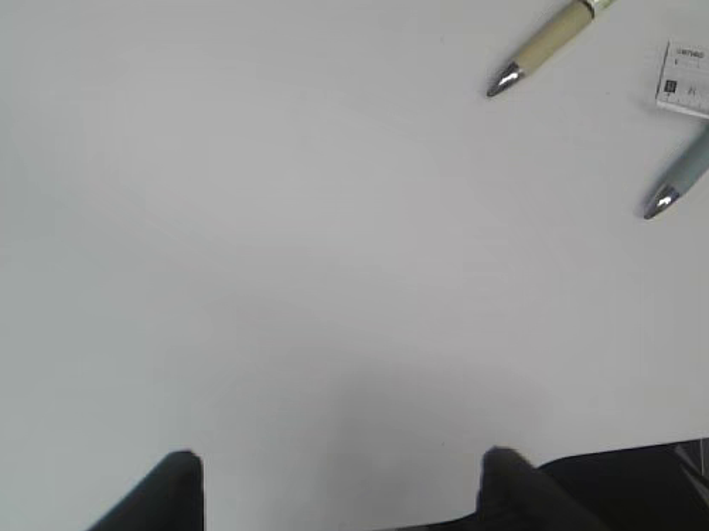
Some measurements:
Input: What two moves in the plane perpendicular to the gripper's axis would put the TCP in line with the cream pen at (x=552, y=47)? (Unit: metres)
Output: right by 0.095 m and up by 0.073 m
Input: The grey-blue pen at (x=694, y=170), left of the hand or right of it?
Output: right
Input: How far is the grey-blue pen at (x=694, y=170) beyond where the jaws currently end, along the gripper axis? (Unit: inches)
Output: about 8.7 in
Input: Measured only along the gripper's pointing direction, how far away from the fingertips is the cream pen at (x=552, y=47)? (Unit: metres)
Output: about 0.228 m
